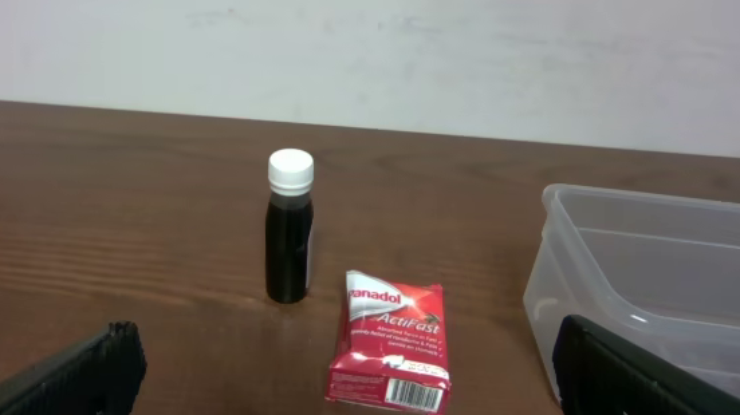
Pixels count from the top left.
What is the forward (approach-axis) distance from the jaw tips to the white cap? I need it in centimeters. 18.7 centimetres in the pointing direction.
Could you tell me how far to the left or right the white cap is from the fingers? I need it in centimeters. About 3.0 centimetres left, I think.
